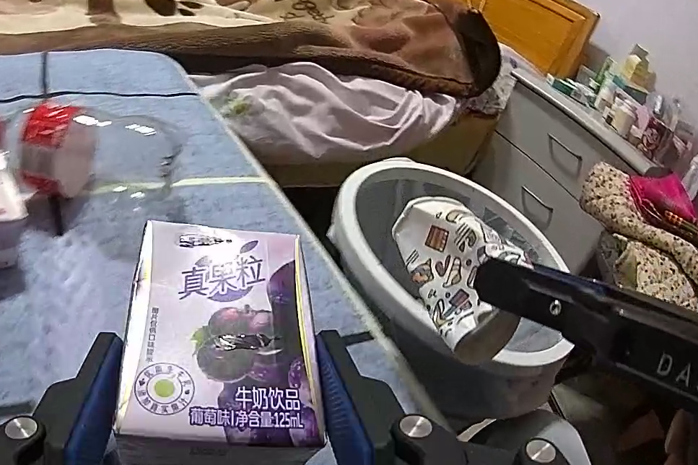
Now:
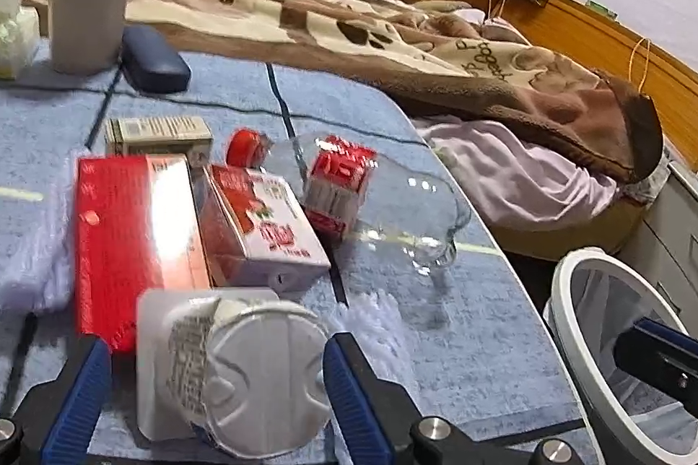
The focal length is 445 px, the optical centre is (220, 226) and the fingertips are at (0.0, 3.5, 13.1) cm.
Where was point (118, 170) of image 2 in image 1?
out of view
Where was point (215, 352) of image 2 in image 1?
out of view
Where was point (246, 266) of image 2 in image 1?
out of view
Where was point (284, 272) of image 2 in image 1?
out of view
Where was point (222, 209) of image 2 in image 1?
out of view
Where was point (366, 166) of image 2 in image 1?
[72, 122]
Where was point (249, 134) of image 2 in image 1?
out of view
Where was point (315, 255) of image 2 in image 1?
[11, 212]
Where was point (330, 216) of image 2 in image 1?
[43, 177]
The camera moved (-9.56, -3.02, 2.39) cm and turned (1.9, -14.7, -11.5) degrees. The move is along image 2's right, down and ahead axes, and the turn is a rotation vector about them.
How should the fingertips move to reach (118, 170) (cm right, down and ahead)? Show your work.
Match in image 1: out of view, so can't triangulate
Estimated depth: about 22.5 cm
Right of the camera = (x - centre x) * depth / focal length = (118 - 220) * 22.5 / 445 = -5.2 cm
Down from the camera = (y - centre y) * depth / focal length = (170 - 226) * 22.5 / 445 = -2.8 cm
Offset = (right, down, depth) - fingertips = (-5.2, -2.8, 22.5) - (0.0, 3.5, 13.1) = (-5.2, -6.3, 9.4) cm
Between the fingers? no
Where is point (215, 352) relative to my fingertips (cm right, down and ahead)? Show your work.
Match in image 1: out of view, so can't triangulate
Estimated depth: about 11.8 cm
Right of the camera = (x - centre x) * depth / focal length = (215 - 220) * 11.8 / 445 = -0.1 cm
Down from the camera = (y - centre y) * depth / focal length = (352 - 226) * 11.8 / 445 = 3.3 cm
Offset = (right, down, depth) - fingertips = (-0.1, 3.3, 11.8) - (0.0, 3.5, 13.1) = (-0.1, -0.2, -1.3) cm
Between the fingers? yes
